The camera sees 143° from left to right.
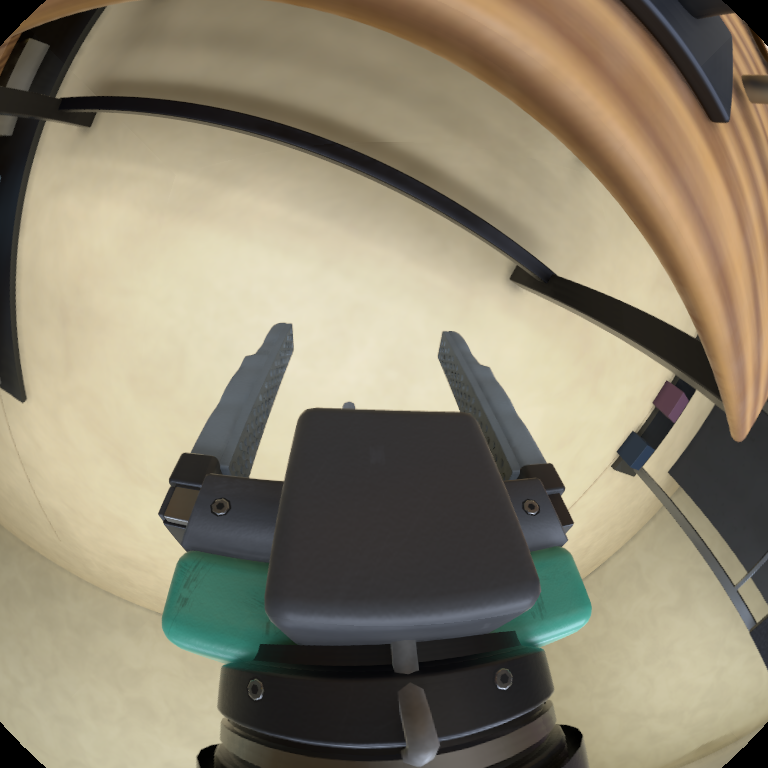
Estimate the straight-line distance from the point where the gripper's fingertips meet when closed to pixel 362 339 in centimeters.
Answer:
83.9

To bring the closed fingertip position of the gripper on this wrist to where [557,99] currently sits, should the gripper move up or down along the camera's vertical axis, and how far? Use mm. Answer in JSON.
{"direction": "up", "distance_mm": 75}

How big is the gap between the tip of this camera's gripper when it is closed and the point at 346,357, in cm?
86.1

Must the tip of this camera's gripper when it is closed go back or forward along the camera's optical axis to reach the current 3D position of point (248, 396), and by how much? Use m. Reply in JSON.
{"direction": "back", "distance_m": 0.065}

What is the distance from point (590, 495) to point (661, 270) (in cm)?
158.6

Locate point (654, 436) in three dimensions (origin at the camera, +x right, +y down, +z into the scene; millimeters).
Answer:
(1903, 369, 1559)

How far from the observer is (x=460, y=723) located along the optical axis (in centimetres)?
1.9

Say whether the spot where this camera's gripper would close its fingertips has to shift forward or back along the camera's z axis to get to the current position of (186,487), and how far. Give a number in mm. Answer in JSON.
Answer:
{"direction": "back", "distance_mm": 102}

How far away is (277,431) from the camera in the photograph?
112.6 cm

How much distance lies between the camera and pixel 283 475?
1.242 metres

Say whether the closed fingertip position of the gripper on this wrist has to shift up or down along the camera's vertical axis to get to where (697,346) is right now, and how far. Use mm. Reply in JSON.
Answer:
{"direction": "up", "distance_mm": 41}

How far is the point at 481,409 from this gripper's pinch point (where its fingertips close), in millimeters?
80

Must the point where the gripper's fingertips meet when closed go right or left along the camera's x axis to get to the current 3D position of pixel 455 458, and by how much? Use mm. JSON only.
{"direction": "right", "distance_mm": 20}

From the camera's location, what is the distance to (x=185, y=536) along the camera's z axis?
0.152 feet

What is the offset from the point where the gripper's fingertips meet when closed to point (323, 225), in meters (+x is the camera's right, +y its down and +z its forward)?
(-0.166, -0.434, 0.633)

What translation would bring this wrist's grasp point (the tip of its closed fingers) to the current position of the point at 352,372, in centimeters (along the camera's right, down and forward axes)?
(-9.8, -1.5, 88.2)

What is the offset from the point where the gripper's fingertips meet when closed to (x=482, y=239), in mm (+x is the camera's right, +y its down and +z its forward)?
(264, -350, 544)

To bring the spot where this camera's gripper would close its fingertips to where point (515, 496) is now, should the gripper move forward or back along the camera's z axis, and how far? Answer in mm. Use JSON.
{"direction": "back", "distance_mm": 103}

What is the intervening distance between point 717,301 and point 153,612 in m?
4.410

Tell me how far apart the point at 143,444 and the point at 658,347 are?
1.754 m
